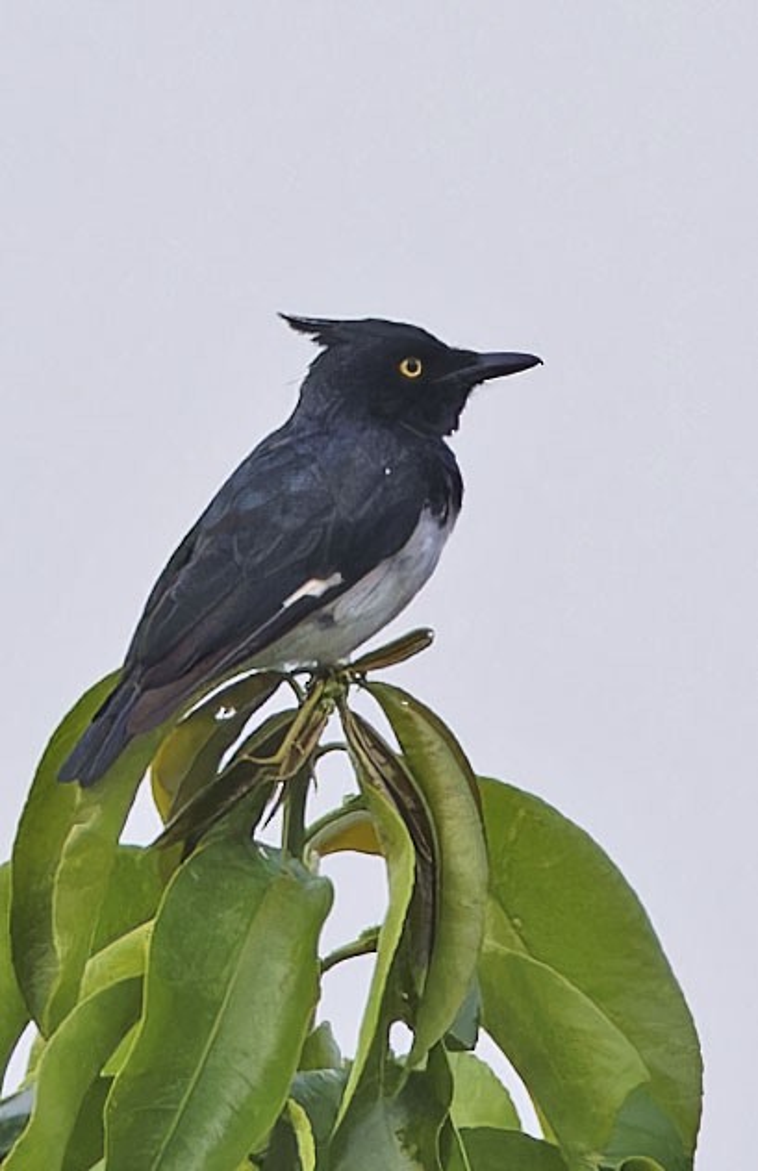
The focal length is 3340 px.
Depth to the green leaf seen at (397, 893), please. About 0.743 meters.
